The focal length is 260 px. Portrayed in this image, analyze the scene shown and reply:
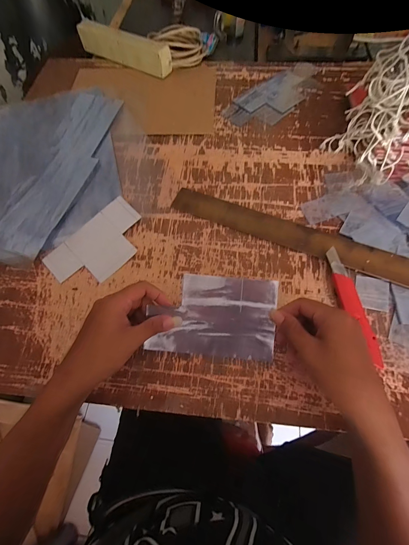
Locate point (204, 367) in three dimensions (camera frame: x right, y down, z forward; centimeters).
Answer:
(0.0, 13.1, 36.1)

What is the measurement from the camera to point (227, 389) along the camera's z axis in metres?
0.349

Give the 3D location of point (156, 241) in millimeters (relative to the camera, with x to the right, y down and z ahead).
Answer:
(-82, -52, 444)

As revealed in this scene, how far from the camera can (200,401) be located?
0.345 meters

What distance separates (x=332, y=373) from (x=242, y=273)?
0.630ft

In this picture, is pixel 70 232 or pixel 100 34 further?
pixel 100 34

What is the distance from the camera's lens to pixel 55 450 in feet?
0.986

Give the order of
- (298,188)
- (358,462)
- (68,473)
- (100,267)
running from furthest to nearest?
1. (68,473)
2. (298,188)
3. (100,267)
4. (358,462)

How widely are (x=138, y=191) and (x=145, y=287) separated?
23.6cm

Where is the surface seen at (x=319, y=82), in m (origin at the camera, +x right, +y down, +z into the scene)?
(0.266, -0.441, 0.604)

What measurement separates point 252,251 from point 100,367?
0.277m

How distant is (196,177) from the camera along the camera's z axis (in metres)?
0.498

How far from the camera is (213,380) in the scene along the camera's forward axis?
0.354m

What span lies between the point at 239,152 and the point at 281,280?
0.922ft

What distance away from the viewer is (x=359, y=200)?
45.1 centimetres

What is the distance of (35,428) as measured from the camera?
0.899ft

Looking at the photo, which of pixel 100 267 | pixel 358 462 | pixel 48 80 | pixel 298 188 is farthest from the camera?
pixel 48 80

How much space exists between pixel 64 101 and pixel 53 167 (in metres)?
0.198

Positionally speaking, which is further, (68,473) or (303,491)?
(68,473)

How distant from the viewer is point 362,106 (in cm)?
45.3

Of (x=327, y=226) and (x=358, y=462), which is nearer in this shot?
(x=358, y=462)

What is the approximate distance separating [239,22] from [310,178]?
505mm

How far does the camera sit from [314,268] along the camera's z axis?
410 mm
